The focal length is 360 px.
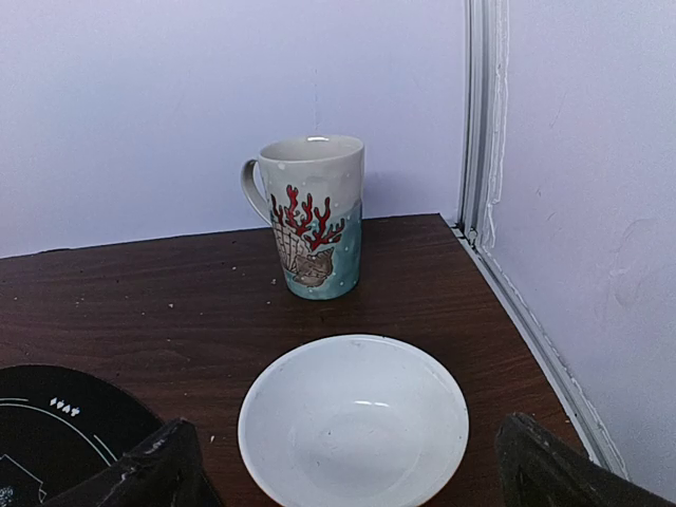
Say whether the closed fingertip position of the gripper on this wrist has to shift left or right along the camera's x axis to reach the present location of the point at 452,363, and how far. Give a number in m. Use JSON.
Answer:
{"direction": "right", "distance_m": 0.084}

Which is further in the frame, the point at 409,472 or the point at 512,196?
the point at 512,196

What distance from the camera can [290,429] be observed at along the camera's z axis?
0.617ft

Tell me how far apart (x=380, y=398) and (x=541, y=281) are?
0.24 meters

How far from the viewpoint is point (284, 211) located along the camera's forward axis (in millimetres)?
291

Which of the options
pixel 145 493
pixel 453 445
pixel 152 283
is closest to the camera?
pixel 145 493

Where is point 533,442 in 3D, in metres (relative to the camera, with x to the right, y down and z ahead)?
(0.047, 0.047, 0.071)

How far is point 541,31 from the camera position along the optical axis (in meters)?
0.28

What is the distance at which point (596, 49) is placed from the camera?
0.21m

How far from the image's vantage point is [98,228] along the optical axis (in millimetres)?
470

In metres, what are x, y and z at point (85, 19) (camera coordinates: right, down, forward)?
(-0.348, -0.312, 0.328)

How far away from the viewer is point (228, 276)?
1.259 feet

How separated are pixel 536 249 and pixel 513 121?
0.15 metres

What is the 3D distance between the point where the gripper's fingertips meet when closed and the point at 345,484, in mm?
104

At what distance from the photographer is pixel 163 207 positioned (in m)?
0.47

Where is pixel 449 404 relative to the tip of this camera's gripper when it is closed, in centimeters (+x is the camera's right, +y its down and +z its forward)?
(5.4, 2.5, 7.8)

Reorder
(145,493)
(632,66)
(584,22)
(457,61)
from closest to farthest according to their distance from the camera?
(145,493), (632,66), (584,22), (457,61)

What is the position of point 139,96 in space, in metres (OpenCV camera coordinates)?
(-0.266, -0.202, 0.391)

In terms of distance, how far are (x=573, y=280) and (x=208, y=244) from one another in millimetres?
423

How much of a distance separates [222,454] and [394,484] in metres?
0.12

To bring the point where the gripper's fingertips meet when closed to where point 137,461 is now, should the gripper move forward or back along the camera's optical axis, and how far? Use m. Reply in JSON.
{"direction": "back", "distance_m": 0.027}

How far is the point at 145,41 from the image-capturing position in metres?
0.36

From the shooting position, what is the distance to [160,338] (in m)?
0.30

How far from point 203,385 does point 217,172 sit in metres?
0.29

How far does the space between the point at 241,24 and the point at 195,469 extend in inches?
17.49

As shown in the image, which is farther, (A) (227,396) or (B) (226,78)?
(B) (226,78)

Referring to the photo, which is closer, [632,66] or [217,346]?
[632,66]
